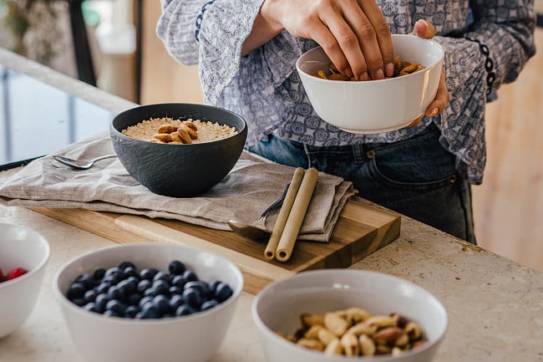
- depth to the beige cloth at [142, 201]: 1.22 meters
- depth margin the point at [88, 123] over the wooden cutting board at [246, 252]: 0.39 meters
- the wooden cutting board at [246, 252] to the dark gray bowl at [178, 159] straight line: 0.12 meters
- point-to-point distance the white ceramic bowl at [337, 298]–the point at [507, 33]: 0.56 meters
